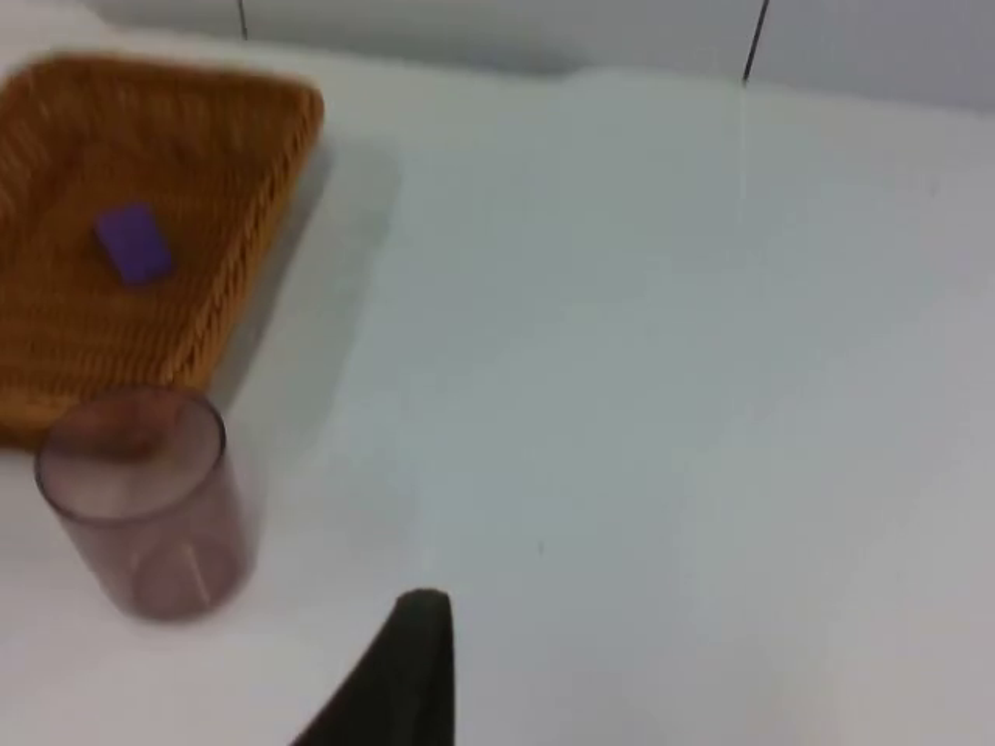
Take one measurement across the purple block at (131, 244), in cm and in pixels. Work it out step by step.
Physical size ≈ 3.0 cm
Endpoints: (110, 256), (158, 231)
Size in pixels = √((158 - 110)² + (256 - 231)²) = 54 px
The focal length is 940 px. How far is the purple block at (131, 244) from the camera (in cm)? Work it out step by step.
Distance = focal length × physical size / size in pixels = 940 × 3.0 / 54 = 52.2 cm
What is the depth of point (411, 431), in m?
0.492
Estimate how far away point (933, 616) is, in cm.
43.3
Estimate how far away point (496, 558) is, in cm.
44.2
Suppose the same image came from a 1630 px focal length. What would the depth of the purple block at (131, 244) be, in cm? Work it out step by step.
Distance = focal length × physical size / size in pixels = 1630 × 3.0 / 54 = 90.6 cm
